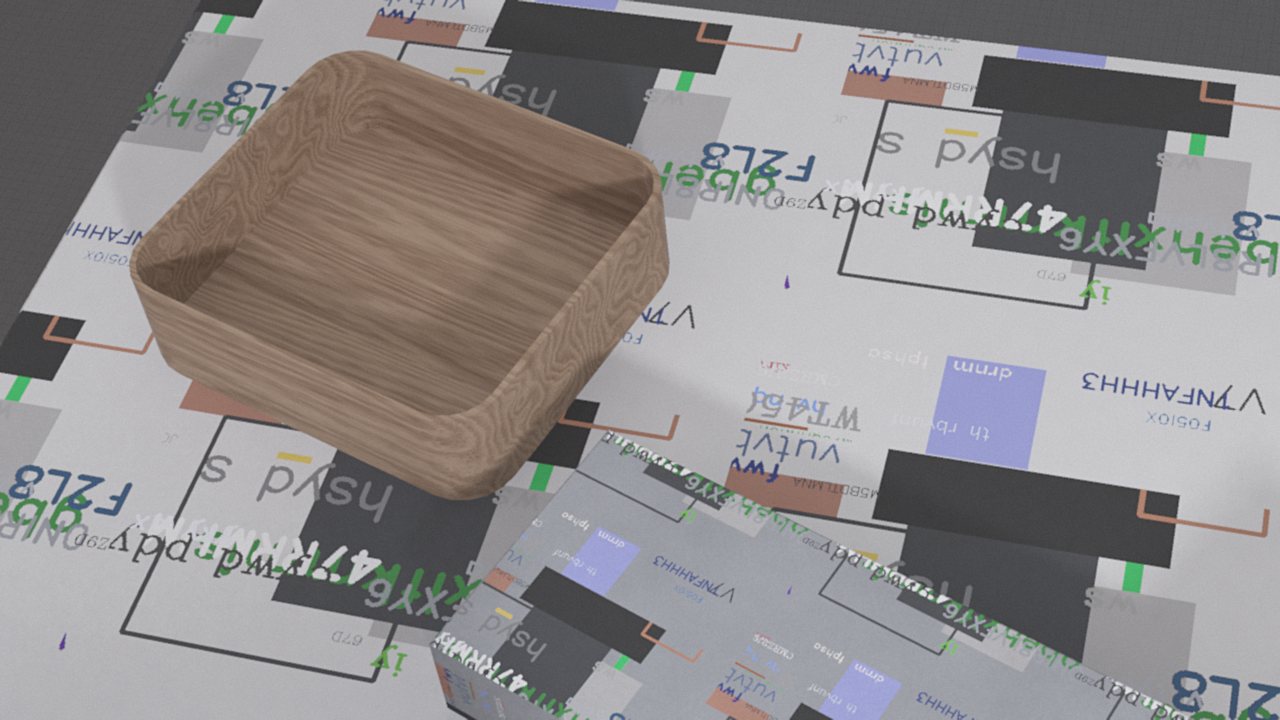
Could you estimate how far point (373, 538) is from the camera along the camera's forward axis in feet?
2.025

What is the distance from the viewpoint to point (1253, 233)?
2.177 feet

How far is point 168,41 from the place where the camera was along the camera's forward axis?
6.297 ft

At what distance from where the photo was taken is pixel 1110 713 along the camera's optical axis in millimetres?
525

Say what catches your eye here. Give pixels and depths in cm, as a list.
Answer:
- tray [406,270]: 67.9 cm

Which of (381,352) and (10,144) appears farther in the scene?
(10,144)

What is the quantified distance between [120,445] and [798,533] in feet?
0.701

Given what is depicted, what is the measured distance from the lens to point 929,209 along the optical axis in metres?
0.681

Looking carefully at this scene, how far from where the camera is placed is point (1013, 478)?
2.009 feet

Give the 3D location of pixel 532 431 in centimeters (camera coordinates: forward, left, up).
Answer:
(62.7, 3.1, -2.1)

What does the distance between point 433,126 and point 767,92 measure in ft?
0.367

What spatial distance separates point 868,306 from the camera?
65.8 centimetres

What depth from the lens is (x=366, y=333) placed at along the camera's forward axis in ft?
2.176

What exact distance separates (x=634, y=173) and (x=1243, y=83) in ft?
0.676

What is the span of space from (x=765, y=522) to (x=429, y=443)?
10.0cm

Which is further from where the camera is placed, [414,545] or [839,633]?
[414,545]

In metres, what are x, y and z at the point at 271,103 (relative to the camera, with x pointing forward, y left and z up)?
(0.738, 0.126, 0.087)

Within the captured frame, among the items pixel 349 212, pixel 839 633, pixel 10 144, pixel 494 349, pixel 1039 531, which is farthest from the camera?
pixel 10 144
